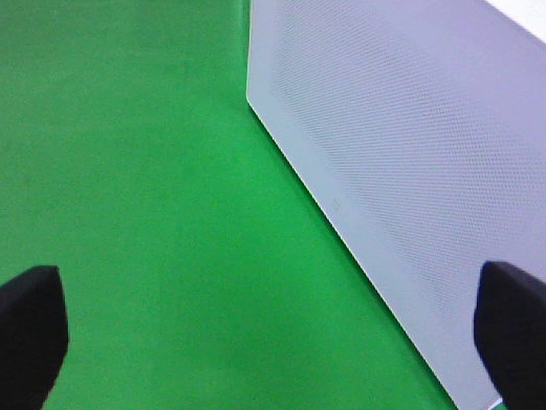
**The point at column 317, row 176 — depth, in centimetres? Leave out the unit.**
41.4

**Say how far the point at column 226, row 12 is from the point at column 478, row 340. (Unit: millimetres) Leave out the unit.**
568

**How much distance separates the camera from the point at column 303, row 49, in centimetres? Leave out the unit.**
36.9

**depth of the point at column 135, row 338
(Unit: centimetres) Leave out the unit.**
35.4

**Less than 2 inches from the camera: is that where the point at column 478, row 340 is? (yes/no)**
No

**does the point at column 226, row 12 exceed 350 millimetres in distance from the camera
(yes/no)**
Yes

